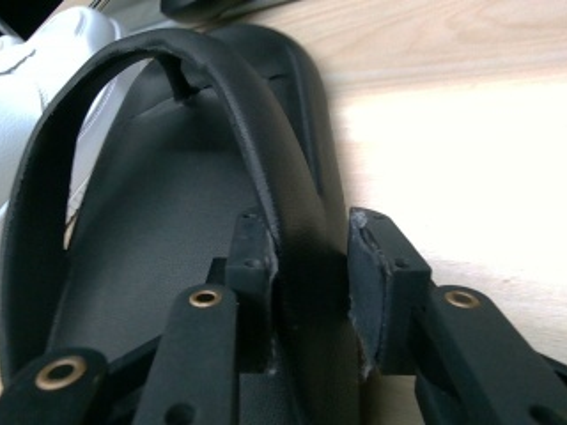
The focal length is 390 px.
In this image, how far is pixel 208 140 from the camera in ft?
0.61

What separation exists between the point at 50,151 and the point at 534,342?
0.679ft

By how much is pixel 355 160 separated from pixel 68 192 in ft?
0.48

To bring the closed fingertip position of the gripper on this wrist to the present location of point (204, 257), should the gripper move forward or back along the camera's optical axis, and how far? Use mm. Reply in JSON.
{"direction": "forward", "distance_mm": 34}

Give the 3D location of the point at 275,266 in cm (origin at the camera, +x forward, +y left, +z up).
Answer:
(7.9, 0.2, -1.1)

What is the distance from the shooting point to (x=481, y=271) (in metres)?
0.11

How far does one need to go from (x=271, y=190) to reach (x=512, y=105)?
106 mm

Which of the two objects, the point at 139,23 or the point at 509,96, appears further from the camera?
the point at 139,23

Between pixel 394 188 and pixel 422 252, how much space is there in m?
0.03

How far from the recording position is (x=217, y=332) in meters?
0.06

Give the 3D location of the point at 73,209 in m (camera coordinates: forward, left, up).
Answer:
(0.218, 0.121, 0.002)

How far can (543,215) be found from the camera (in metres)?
0.11

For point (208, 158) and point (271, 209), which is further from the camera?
point (208, 158)

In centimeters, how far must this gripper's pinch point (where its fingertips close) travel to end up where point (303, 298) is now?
3.3

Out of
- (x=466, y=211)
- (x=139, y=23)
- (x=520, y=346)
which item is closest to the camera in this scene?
(x=520, y=346)

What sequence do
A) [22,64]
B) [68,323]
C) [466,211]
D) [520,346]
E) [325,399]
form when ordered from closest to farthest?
1. [520,346]
2. [325,399]
3. [466,211]
4. [68,323]
5. [22,64]

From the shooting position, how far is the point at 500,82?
14.6 cm

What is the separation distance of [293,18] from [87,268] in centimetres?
18.8

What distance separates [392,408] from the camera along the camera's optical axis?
8.6cm

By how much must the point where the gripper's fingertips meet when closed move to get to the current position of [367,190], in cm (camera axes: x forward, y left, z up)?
(3.3, -2.5, 1.5)

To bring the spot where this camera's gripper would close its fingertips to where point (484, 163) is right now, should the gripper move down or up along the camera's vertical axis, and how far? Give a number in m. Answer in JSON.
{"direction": "up", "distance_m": 0.023}

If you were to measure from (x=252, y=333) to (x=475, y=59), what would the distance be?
0.15 m

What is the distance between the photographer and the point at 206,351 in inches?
2.21

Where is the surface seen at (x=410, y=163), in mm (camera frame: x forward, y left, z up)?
(144, -47, 18)

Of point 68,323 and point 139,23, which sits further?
point 139,23

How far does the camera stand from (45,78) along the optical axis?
215 mm

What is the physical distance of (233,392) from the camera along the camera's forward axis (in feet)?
0.16
